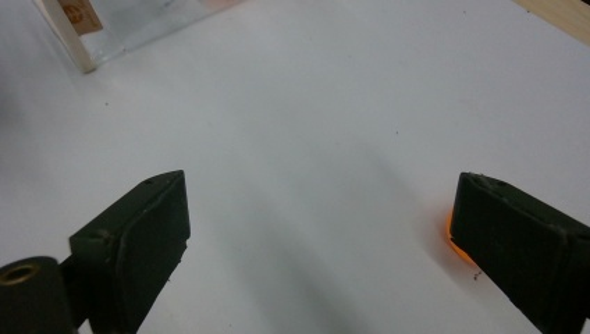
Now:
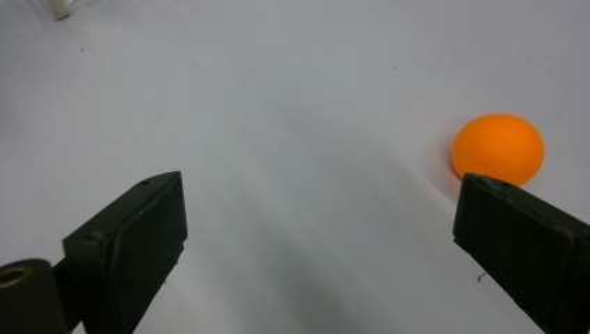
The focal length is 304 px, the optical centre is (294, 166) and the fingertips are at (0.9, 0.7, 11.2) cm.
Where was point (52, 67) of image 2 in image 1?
[78, 121]
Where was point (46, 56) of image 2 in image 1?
[73, 109]
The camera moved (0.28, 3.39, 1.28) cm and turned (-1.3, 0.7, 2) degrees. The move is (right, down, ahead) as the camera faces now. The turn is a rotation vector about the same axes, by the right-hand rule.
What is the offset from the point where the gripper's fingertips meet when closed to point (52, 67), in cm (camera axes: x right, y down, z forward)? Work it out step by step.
In image 1: (78, 121)
Lens distortion: small
With the camera's turn undone = (78, 121) rotated by (1.3, -0.7, -2) degrees = (70, 121)
Parallax in y = 121 - 67 = 54 px
Pixels from centre = 121 - 166 = -45 px
Depth = (focal length * move down - pixels from centre * move ahead) / parallax = (304 * 3.39 - (-45) * 1.28) / 54 = (1030.56 - (-57.6)) / 54 = 1088.16 / 54 = 20.2 cm
Right of the camera ≈ -16.3 cm
Down from the camera ≈ -6.7 cm
From the fingertips = (right, down, depth) - fingertips = (-16.3, -6.7, 20.2) - (0.9, 0.7, 11.2) = (-17.2, -7.4, 9.0) cm
If I closed now, would that point be between the fingertips? no
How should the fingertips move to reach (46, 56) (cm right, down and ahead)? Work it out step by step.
In image 1: (73, 109)
Lens distortion: small
With the camera's turn undone = (73, 109) rotated by (1.3, -0.7, -2) degrees = (64, 109)
Parallax in y = 109 - 56 = 53 px
Pixels from centre = 109 - 166 = -57 px
Depth = (focal length * move down - pixels from centre * move ahead) / parallax = (304 * 3.39 - (-57) * 1.28) / 53 = (1030.56 - (-72.96)) / 53 = 1103.52 / 53 = 20.8 cm
Right of the camera ≈ -17.2 cm
Down from the camera ≈ -7.6 cm
From the fingertips = (right, down, depth) - fingertips = (-17.2, -7.6, 20.8) - (0.9, 0.7, 11.2) = (-18.1, -8.3, 9.6) cm
If I closed now, would that point be between the fingertips? no
